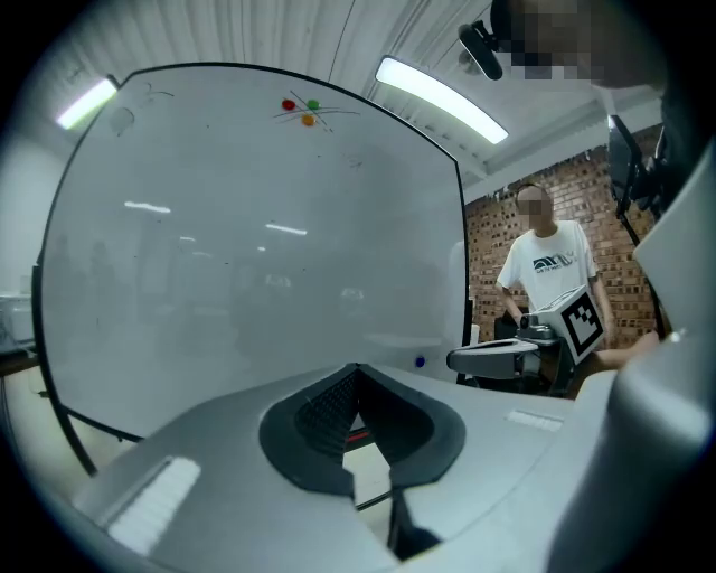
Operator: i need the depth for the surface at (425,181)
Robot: About 17.3 inches from the camera.
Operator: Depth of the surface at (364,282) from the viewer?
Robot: Roughly 13.0 inches from the viewpoint.
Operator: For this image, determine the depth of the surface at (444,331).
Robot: It's roughly 18.0 inches from the lens.
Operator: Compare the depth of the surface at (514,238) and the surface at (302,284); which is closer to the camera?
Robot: Closer: the surface at (302,284)
